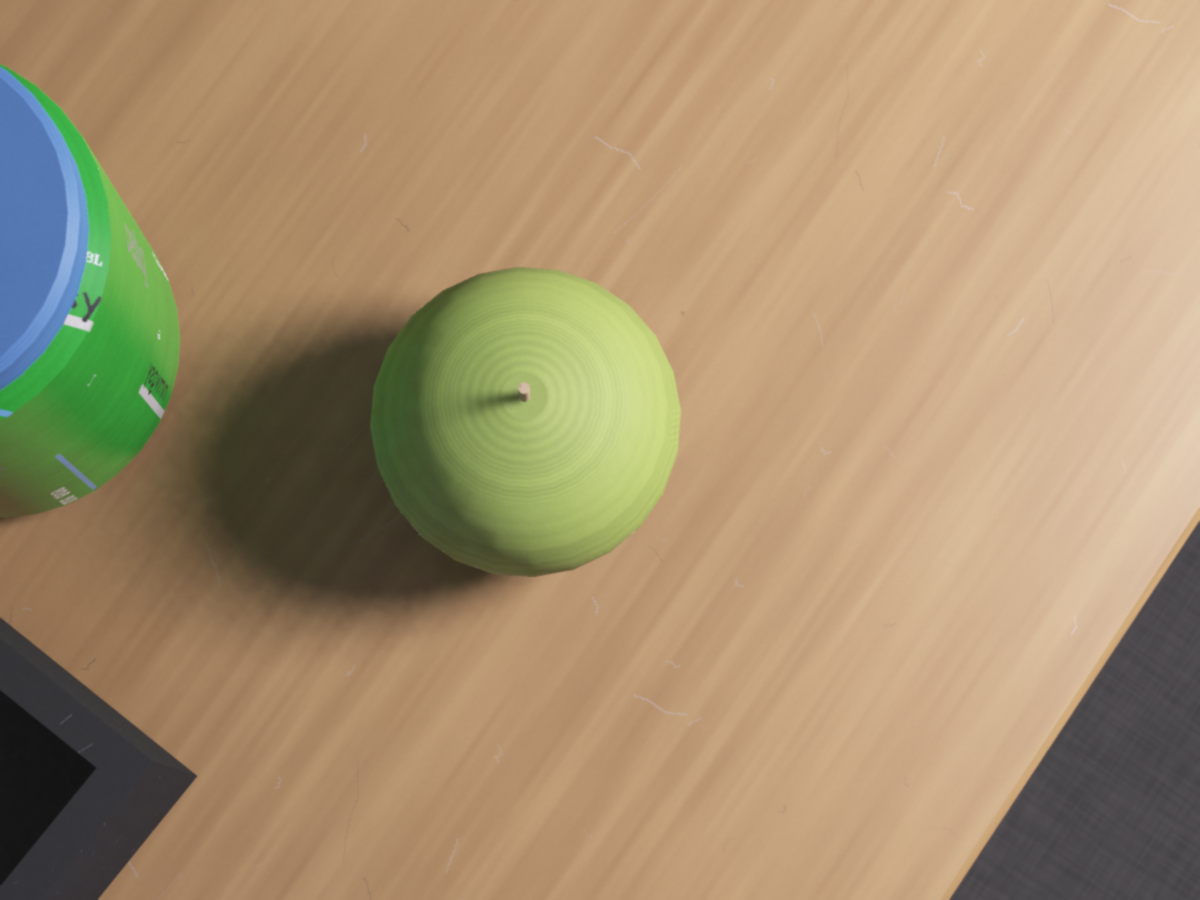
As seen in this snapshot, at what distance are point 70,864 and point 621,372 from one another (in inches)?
6.31

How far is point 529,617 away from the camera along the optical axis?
666 millimetres

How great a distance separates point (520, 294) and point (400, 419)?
0.039 metres

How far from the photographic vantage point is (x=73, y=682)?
0.637 m

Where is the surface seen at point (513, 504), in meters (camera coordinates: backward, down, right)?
(-0.610, 0.012, -0.019)

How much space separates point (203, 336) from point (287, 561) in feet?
0.195

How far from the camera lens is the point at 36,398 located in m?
0.561

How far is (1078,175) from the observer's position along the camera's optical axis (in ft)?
2.250

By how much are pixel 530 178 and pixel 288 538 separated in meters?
0.107

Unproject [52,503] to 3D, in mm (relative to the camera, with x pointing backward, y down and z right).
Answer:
(-655, 13, -130)

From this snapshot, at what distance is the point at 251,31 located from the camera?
2.258 ft

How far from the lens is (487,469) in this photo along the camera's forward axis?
608 millimetres

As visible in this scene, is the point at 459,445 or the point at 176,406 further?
the point at 176,406

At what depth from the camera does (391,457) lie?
622 millimetres

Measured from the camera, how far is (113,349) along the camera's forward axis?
59.0cm

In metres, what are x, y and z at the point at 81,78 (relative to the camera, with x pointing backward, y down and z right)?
(-0.686, -0.092, -0.129)

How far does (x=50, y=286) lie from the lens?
1.779 ft

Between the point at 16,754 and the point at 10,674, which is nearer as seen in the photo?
the point at 10,674

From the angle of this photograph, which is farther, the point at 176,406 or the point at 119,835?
the point at 176,406

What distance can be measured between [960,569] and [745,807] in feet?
0.256

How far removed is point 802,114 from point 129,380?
18.4cm
